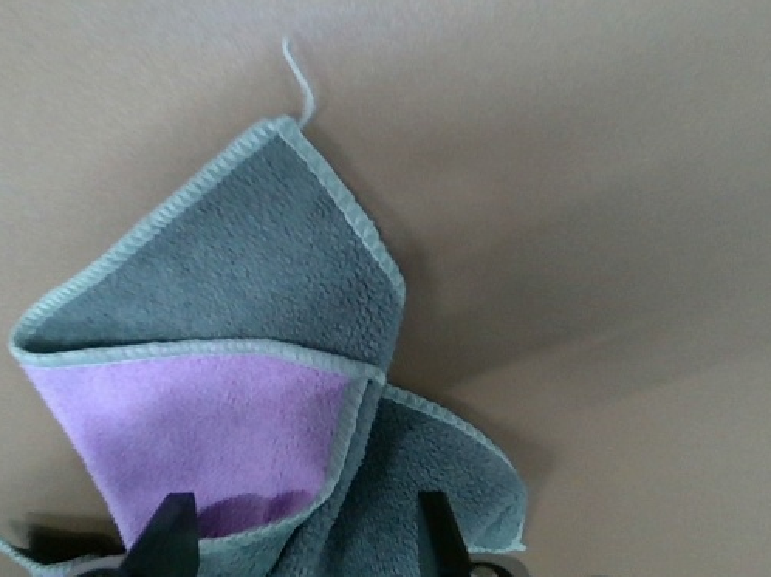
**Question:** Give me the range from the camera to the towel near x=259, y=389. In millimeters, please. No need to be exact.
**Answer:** It's 194 millimeters away.

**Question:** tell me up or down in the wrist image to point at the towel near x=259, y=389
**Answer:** Should be up.

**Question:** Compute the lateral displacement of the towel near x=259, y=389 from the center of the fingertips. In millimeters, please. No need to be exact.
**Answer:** From here, 17 millimeters left.

